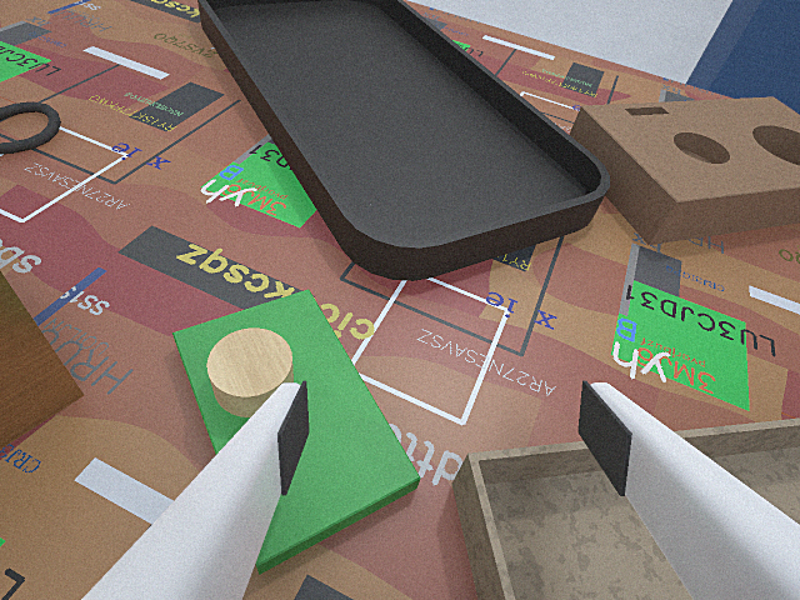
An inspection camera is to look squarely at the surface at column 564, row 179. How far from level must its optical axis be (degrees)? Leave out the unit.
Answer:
89
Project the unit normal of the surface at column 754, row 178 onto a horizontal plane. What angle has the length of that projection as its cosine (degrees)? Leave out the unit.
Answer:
90
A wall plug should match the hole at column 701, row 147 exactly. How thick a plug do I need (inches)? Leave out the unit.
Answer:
1
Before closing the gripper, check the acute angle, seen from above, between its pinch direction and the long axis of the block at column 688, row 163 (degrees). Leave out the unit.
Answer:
18
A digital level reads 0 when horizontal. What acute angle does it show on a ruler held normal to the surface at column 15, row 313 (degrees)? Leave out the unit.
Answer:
0
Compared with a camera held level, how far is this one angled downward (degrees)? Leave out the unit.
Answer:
48
